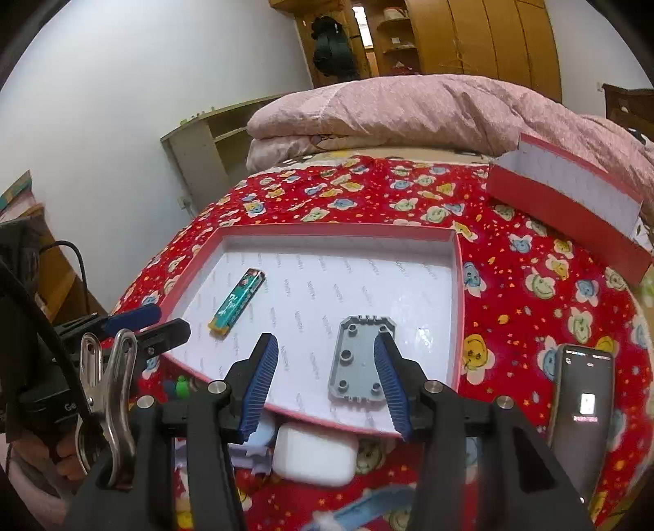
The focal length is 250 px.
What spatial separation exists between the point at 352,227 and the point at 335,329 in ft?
0.33

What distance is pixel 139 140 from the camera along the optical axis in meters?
0.98

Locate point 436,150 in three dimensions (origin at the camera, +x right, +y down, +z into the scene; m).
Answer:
(0.282, -0.322, 0.550)

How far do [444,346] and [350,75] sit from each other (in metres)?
3.15

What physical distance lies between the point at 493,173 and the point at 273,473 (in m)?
0.41

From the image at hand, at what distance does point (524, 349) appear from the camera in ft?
0.48

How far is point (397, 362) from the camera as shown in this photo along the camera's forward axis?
0.09 metres

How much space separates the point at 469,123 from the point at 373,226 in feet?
1.72

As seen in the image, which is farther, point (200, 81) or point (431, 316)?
point (200, 81)

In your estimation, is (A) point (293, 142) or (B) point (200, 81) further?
(B) point (200, 81)

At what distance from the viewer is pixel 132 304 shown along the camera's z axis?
0.983 feet

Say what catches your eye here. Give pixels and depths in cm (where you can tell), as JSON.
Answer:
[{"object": "white earbud case", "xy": [313, 454], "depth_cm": 12.9}, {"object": "folded pink quilt", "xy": [408, 110], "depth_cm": 54.4}, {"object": "red box lid", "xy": [572, 204]}, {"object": "dark phone", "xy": [582, 409]}, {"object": "plate", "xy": [359, 360], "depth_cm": 17.8}]

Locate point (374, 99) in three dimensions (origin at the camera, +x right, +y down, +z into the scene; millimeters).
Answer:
(137, -513, 596)

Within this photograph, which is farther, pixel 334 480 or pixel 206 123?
pixel 206 123

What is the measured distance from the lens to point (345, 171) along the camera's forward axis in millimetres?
460

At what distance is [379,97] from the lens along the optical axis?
58.9 centimetres

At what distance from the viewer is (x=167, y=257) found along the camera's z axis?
365 millimetres

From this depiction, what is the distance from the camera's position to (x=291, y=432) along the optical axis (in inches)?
5.54
